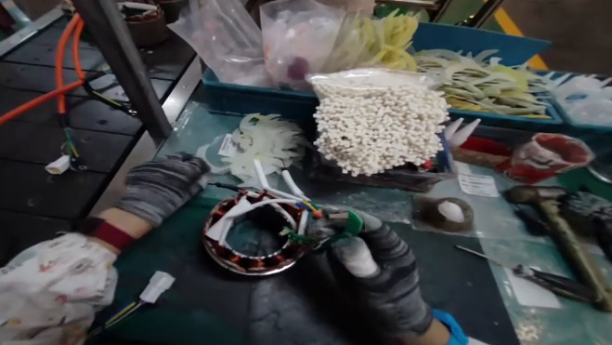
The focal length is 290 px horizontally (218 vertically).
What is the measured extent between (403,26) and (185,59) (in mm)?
430

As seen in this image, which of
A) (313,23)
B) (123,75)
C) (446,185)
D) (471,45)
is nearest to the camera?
(123,75)

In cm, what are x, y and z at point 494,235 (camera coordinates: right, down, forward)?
(25.9, 11.8, 47.0)

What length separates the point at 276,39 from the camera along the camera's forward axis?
0.42 meters

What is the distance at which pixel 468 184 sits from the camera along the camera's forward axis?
0.52m

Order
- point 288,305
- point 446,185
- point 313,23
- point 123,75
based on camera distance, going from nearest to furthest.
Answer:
point 123,75 < point 288,305 < point 313,23 < point 446,185

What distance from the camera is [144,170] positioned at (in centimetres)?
31.6

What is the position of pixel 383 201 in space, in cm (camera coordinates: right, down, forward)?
(11.0, 5.6, 46.1)

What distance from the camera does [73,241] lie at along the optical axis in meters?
0.27

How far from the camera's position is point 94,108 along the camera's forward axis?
47.4cm

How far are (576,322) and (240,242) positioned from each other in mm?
418

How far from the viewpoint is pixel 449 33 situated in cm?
54.2

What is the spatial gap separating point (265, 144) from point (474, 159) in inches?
13.54

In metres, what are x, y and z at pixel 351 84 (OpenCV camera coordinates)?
(0.054, -0.146, 0.369)

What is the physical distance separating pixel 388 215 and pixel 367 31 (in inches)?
13.72

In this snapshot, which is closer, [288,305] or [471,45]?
[288,305]

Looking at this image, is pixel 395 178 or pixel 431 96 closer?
pixel 431 96

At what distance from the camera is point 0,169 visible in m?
0.38

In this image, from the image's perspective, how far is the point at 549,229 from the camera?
18.76 inches

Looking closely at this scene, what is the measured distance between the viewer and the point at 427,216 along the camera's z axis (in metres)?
0.46

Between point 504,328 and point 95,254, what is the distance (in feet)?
1.54

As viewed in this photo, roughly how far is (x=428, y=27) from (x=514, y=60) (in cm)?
17.6
